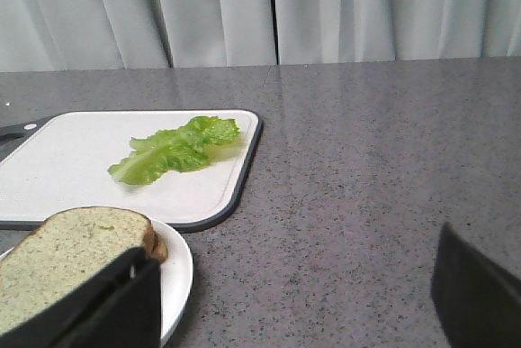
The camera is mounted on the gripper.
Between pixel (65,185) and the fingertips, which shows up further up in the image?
pixel (65,185)
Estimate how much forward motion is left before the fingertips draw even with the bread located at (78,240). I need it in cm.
21.3 cm
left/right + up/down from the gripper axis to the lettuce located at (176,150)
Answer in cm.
13.1 cm to the left / 10.4 cm down
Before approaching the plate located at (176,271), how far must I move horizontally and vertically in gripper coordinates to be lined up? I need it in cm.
9.3 cm to the left / 14.7 cm down
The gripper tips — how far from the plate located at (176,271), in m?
0.271 m
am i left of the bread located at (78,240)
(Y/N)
N
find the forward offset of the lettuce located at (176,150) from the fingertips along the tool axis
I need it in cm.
38.0 cm
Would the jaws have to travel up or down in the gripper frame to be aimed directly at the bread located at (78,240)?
down
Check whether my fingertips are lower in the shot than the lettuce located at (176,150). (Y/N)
Y
